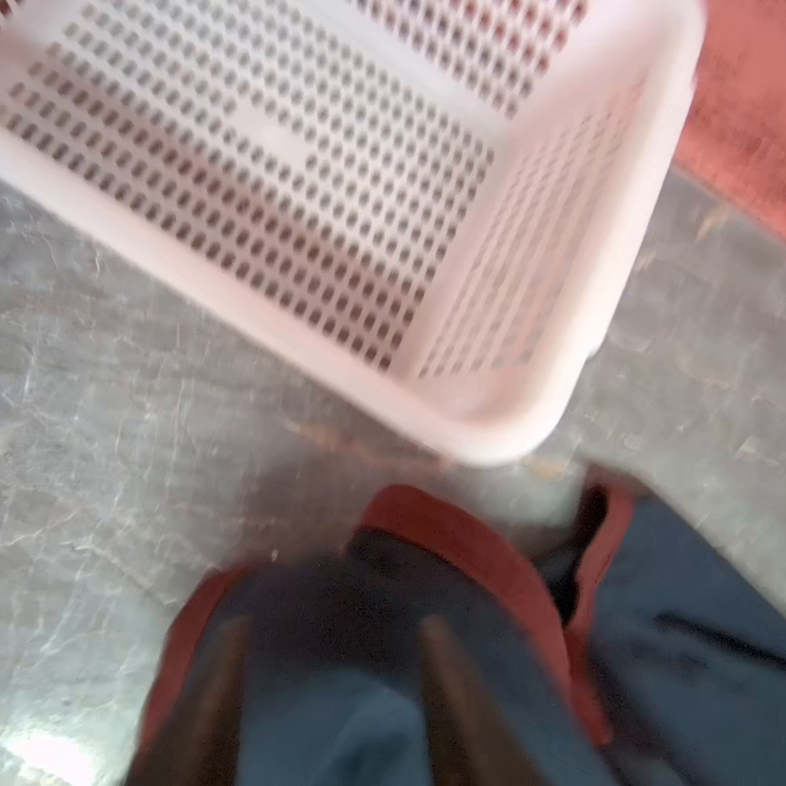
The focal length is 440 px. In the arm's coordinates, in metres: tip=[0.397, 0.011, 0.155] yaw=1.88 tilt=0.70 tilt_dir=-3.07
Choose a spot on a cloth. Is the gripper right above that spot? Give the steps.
Cloth: pixel (654, 680)
Spot straight below the gripper: (277, 552)
Offset right in the image ≈ 0.225 m
Offset up in the image ≈ -0.075 m
Image right, in the arm's axes = (cos(yaw), sin(yaw)) = (cos(1.88), sin(1.88)) = (-0.304, 0.953)
Image up, in the arm's axes = (-sin(yaw), cos(yaw)) = (-0.953, -0.304)
Move = offset right × image right + offset up × image up = 0.225 × (-0.304, 0.953) + (-0.075) × (-0.953, -0.304) = (0.003, 0.237) m
Target = tip + move = (0.397, 0.011) + (0.003, 0.237) = (0.400, 0.248) m
Distance to move = √(0.003² + 0.237²) = 0.237 m
Lined up (within 0.02 m)? 0.237 ≥ 0.02, so no
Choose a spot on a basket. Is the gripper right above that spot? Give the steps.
Basket: pixel (384, 175)
Spot straight below the gripper: (277, 552)
Offset right in the image ≈ 0.063 m
Offset up in the image ≈ 0.212 m
Image right, in the arm's axes = (cos(yaw), sin(yaw)) = (cos(1.88), sin(1.88)) = (-0.304, 0.953)
Image up, in the arm's axes = (-sin(yaw), cos(yaw)) = (-0.953, -0.304)
Move = offset right × image right + offset up × image up = 0.063 × (-0.304, 0.953) + 0.212 × (-0.953, -0.304) = (-0.221, -0.004) m
Target = tip + move = (0.397, 0.011) + (-0.221, -0.004) = (0.176, 0.007) m
Distance to move = √((-0.221)² + (-0.004)²) = 0.221 m
Lined up (within 0.02 m)? 0.221 ≥ 0.02, so no
